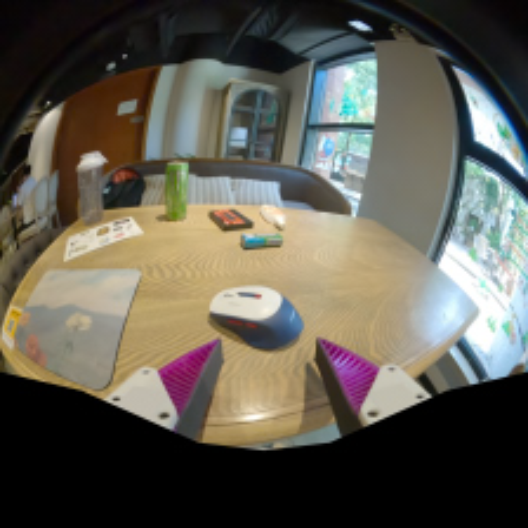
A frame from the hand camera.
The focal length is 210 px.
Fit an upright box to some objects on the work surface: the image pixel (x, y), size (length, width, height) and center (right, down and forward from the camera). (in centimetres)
1. white and blue computer mouse: [260, 317]; [10.2, 5.7, 3.7]; [-0.9, 5.8, 23.0] cm

